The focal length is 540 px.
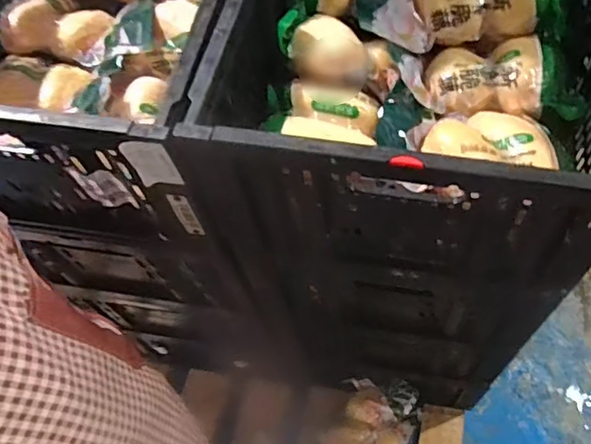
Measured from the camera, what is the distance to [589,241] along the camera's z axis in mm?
476

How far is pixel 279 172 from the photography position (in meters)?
0.519

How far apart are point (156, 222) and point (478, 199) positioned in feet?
1.144

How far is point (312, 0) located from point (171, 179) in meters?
0.277

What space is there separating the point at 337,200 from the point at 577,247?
0.235 meters

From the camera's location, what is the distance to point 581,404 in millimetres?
1255

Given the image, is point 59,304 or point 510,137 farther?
point 510,137

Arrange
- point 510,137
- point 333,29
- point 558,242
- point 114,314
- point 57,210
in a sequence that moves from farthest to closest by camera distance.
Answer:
1. point 114,314
2. point 57,210
3. point 333,29
4. point 510,137
5. point 558,242

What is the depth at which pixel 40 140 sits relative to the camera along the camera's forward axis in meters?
0.532

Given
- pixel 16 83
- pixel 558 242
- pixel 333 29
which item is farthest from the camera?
pixel 16 83

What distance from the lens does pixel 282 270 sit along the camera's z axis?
68.0cm

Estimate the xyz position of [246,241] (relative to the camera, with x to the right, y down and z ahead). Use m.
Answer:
(-0.052, 0.024, 0.630)

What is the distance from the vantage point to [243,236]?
2.041 ft

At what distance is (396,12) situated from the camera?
2.109 ft

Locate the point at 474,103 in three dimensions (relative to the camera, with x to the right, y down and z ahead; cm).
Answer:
(20.1, -13.0, 60.2)

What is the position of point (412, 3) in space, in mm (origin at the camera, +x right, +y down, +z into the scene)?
(139, -249, 646)

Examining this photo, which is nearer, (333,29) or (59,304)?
(59,304)

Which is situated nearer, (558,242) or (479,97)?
(558,242)

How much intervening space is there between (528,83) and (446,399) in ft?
2.622

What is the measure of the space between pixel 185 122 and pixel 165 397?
0.845ft

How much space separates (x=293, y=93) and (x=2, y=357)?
36.9cm

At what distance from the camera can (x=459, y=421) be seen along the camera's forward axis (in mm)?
1140

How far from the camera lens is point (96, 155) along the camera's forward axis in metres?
0.548
